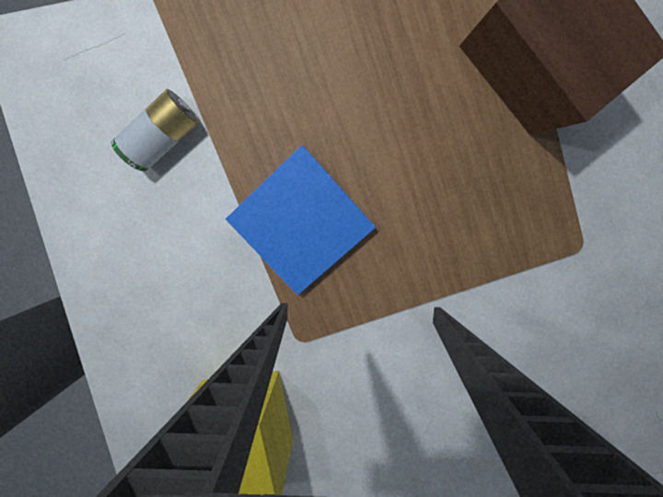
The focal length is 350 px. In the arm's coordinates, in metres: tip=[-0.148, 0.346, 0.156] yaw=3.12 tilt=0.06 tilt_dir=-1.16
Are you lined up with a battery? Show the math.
Battery: at (155, 131)
Spot straight below the gripper: (354, 251)
Gap right in the image ≈ -0.126 m
Gap up in the image ≈ 0.077 m
Image right, in the arm's axes = (cos(yaw), sin(yaw)) = (cos(3.12), sin(3.12)) = (-1.000, 0.022)
Image up, in the arm's axes = (-sin(yaw), cos(yaw)) = (-0.022, -1.000)
Move = gap right × image right + gap up × image up = -0.126 × (-1.000, 0.022) + 0.077 × (-0.022, -1.000) = (0.124, -0.080) m
Goal = tip + move = (-0.148, 0.346) + (0.124, -0.080) = (-0.024, 0.266) m
Length of the move = √(0.124² + (-0.080)²) = 0.148 m
Lined up (within 0.02 m)? 0.148 ≥ 0.02, so no
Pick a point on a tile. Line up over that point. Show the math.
Tile: at (300, 220)
Spot straight below the gripper: (354, 251)
Gap right in the image ≈ -0.037 m
Gap up in the image ≈ 0.022 m
Image right, in the arm's axes = (cos(yaw), sin(yaw)) = (cos(3.12), sin(3.12)) = (-1.000, 0.022)
Image up, in the arm's axes = (-sin(yaw), cos(yaw)) = (-0.022, -1.000)
Move = gap right × image right + gap up × image up = -0.037 × (-1.000, 0.022) + 0.022 × (-0.022, -1.000) = (0.037, -0.023) m
Goal = tip + move = (-0.148, 0.346) + (0.037, -0.023) = (-0.111, 0.323) m
Length of the move = √(0.037² + (-0.023)²) = 0.044 m
Lined up to begin with (within 0.02 m)? 0.044 ≥ 0.02, so no
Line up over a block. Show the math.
Block: at (562, 56)
Spot straight below the gripper: (354, 251)
Gap right in the image ≈ 0.095 m
Gap up in the image ≈ 0.111 m
Image right, in the arm's axes = (cos(yaw), sin(yaw)) = (cos(3.12), sin(3.12)) = (-1.000, 0.022)
Image up, in the arm's axes = (-sin(yaw), cos(yaw)) = (-0.022, -1.000)
Move = gap right × image right + gap up × image up = 0.095 × (-1.000, 0.022) + 0.111 × (-0.022, -1.000) = (-0.097, -0.109) m
Goal = tip + move = (-0.148, 0.346) + (-0.097, -0.109) = (-0.245, 0.237) m
Length of the move = √((-0.097)² + (-0.109)²) = 0.146 m
Lined up to begin with (within 0.02 m)? 0.146 ≥ 0.02, so no
